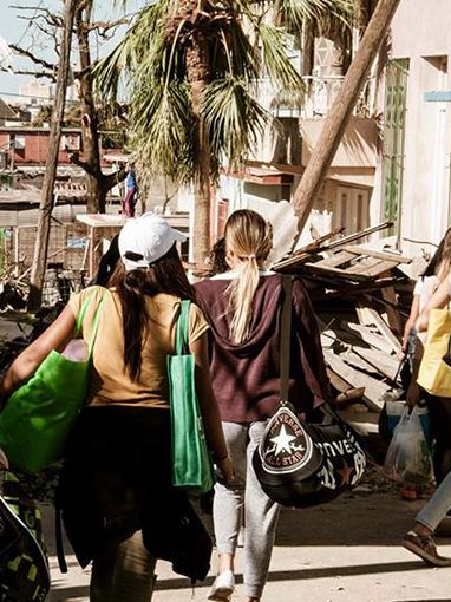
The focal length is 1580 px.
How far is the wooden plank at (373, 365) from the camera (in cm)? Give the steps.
Edges: (346, 351), (398, 370)
True span ≈ 44.4 cm
Span in pixels = sqrt((398 - 346)^2 + (370 - 351)^2) = 55 px
Distance from the camera = focal length * true span / span in pixels = 1580 * 44.4 / 55 = 1275.5 cm
